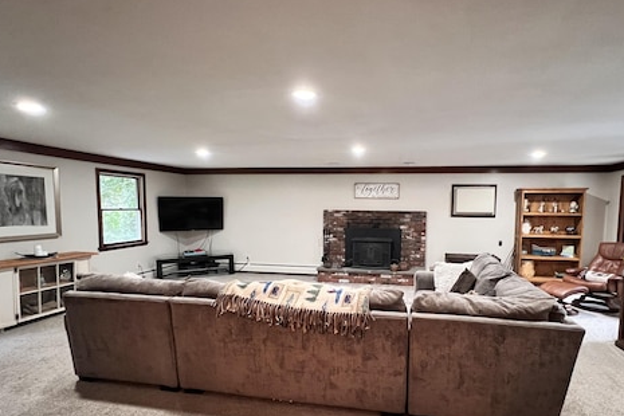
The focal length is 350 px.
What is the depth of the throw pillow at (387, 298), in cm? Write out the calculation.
Edge pixels: (369, 299), (404, 301)
Actual size ≈ 24.8 cm
Size in the image = sqrt((404 - 369)^2 + (301 - 299)^2) = 35 px
Distance from the camera = focal length * actual size / size in the image = 350 * 24.8 / 35 = 248.0 cm
